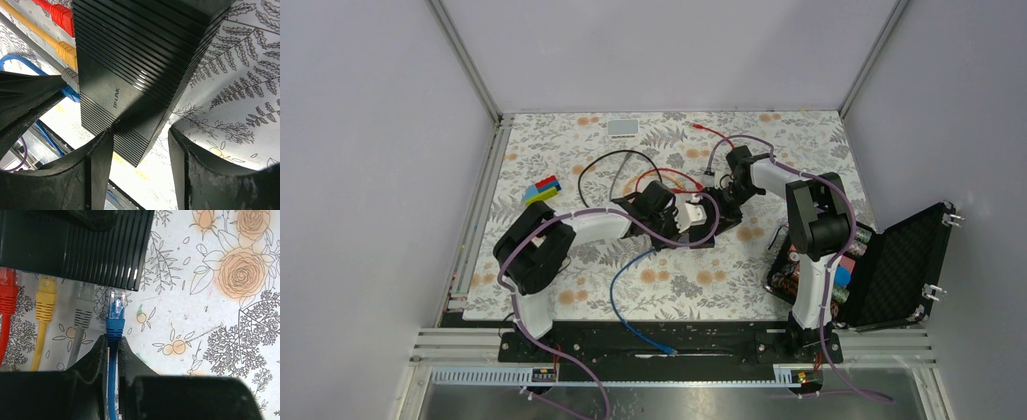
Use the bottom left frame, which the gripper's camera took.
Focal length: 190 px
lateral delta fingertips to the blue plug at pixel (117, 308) Looks like 0.4 centimeters right.
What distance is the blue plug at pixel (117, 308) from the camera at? Close to 13.7 centimeters.
